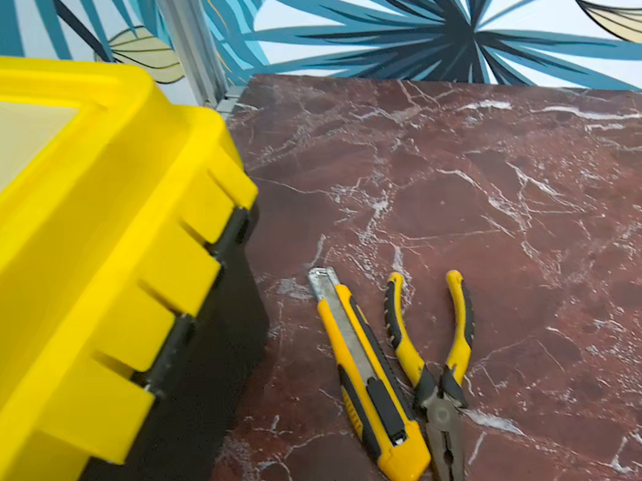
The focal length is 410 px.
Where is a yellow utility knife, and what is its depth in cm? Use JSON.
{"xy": [375, 404], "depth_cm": 24.7}
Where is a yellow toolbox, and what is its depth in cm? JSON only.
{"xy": [18, 214], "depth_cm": 12.2}
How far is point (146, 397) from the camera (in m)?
0.138
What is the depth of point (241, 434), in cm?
26.3
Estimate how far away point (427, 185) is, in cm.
37.8
